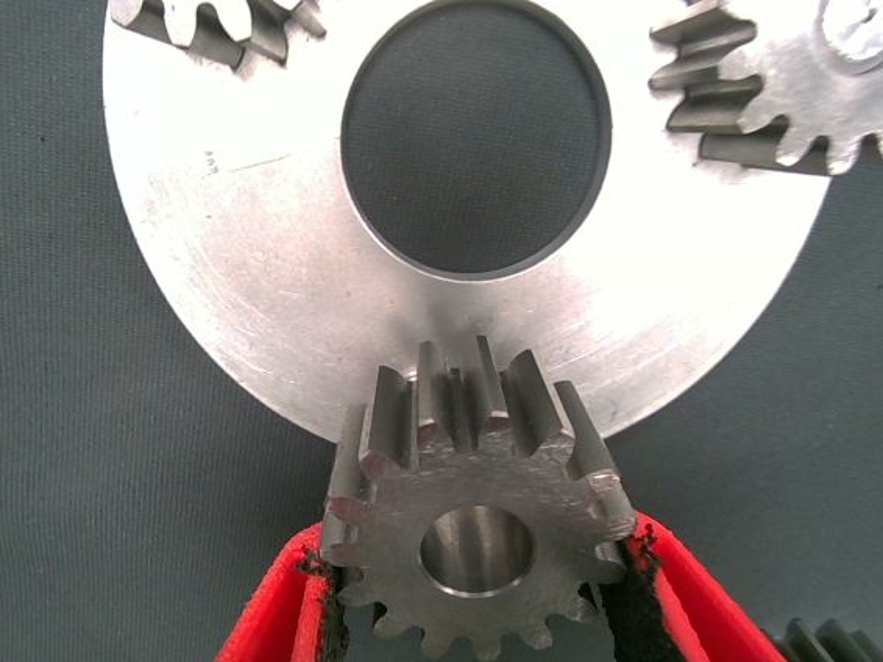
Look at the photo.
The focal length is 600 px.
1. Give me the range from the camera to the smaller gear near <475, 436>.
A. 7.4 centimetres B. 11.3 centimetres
A. 7.4 centimetres
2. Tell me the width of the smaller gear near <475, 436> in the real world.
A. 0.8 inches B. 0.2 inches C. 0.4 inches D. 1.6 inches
D. 1.6 inches
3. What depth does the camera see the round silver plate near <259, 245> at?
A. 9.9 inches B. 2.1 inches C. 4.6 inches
C. 4.6 inches
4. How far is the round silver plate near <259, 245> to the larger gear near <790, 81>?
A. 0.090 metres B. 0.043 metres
A. 0.090 metres
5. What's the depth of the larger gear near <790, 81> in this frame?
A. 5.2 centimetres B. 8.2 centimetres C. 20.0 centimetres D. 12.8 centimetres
B. 8.2 centimetres
